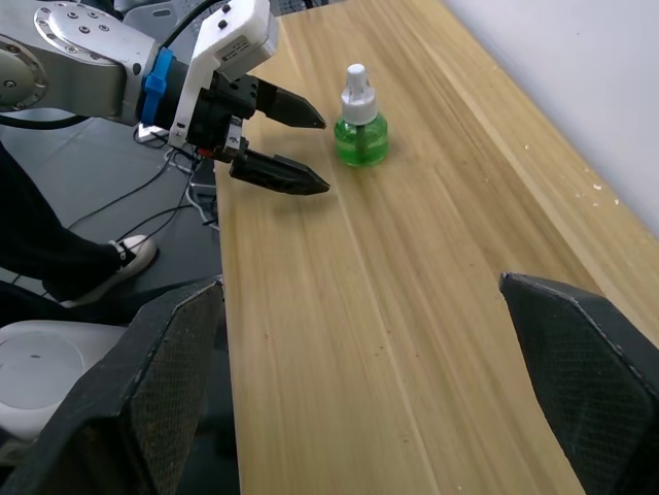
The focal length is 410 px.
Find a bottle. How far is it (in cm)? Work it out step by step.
Position in the image: (360, 129)
Endpoints: (361, 64), (361, 166)
Apparent size = 166 - 64 = 102 px
Actual size ≈ 8.6 cm
Depth = focal length · actual size / apparent size = 410 · 8.6 / 102 = 34.6 cm
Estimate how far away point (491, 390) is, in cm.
24.3
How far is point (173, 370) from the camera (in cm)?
7.0
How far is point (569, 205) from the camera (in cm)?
31.2
